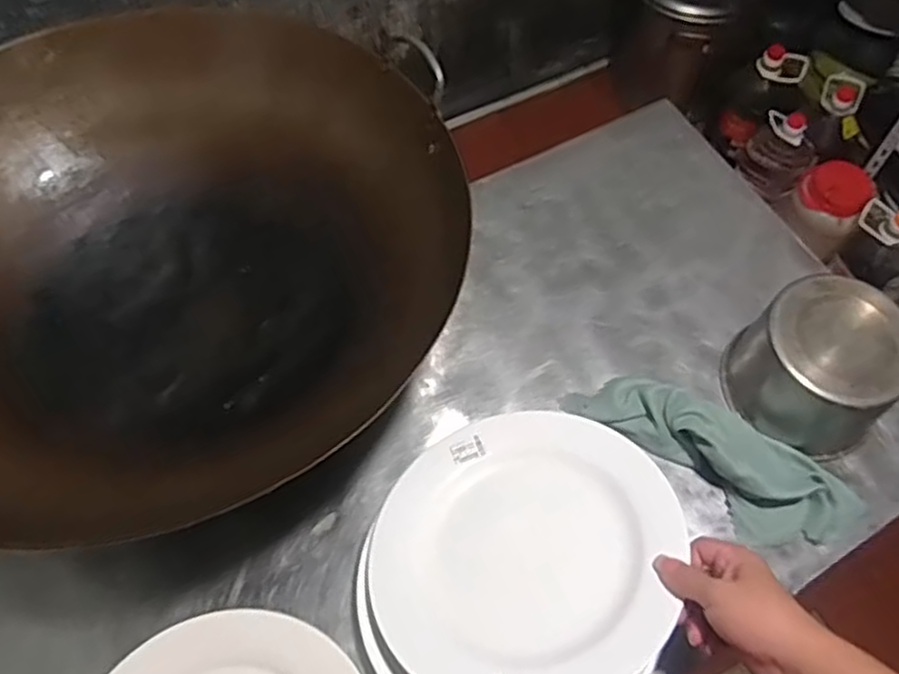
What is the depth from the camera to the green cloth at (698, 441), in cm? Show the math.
Edges: (615, 379), (831, 541)
Physical size across the view ≈ 27.7 cm
Size in pixels = sqrt((831 - 615)^2 + (541 - 379)^2) = 270 px
Focal length ≈ 710 px
Distance from the camera = focal length * physical size / size in pixels = 710 * 27.7 / 270 = 72.8 cm
